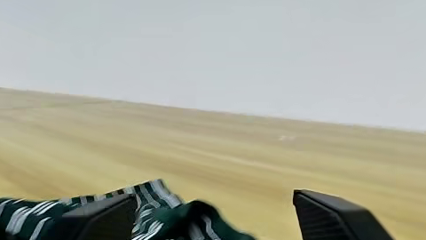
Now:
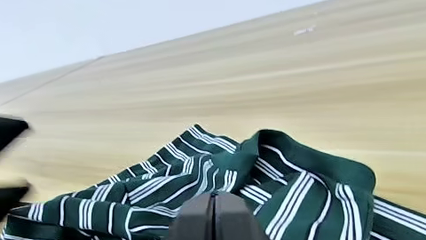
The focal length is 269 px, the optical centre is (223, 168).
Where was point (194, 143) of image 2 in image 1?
[151, 194]
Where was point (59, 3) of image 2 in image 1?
[103, 49]
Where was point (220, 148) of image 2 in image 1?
[166, 204]
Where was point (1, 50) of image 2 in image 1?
[36, 65]
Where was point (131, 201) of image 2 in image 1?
hidden
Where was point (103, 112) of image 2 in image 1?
[93, 144]
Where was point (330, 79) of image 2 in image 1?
[286, 181]
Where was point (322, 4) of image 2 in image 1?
[310, 123]
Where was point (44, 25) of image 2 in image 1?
[83, 60]
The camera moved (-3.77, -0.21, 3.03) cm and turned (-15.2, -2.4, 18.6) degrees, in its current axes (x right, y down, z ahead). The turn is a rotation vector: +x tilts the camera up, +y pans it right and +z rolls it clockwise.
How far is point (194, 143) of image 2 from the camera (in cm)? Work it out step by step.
In image 1: (151, 194)
Lens distortion: small
Without the rotation = (151, 194) rotated by (15.2, 2.4, -18.6) degrees = (163, 143)
Shift in x = 163 - 194 = -31 px
Pixels from centre = 163 - 223 = -60 px
Depth = (focal length · move right - pixels from centre · move ahead) / shift = (269 · (-3.77) - (-60) · 3.03) / (-31) = (-1014.13 - (-181.8)) / (-31) = -832.33 / (-31) = 26.8 cm
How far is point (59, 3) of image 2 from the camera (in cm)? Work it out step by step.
In image 1: (103, 49)
Lens distortion: small
Without the rotation = (103, 49) rotated by (15.2, 2.4, -18.6) degrees = (52, 8)
Shift in x = 52 - 59 = -7 px, too small to triangulate
Estimated depth ≈ 74.1 cm
